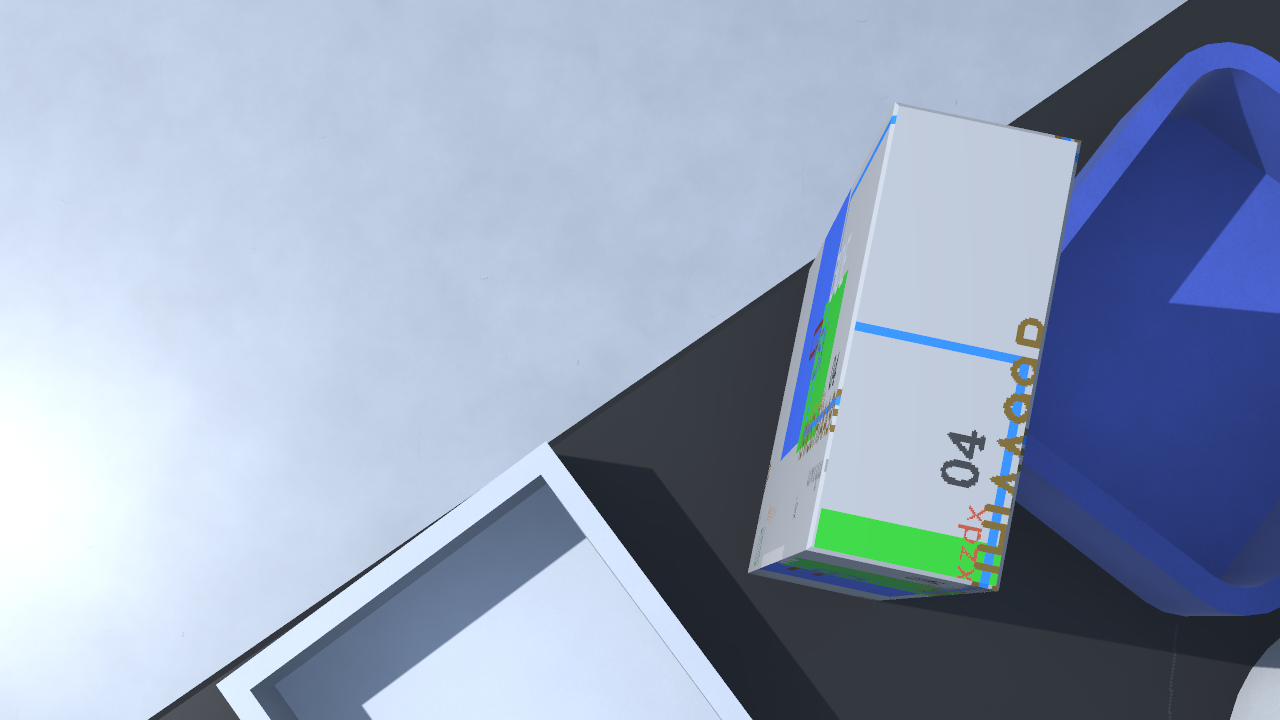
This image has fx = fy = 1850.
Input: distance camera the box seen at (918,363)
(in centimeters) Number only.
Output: 35.0
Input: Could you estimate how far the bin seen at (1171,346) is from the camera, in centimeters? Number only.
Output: 52.4
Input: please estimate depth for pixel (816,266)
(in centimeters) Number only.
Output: 49.9
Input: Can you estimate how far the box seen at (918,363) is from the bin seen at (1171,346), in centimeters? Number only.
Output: 20.0
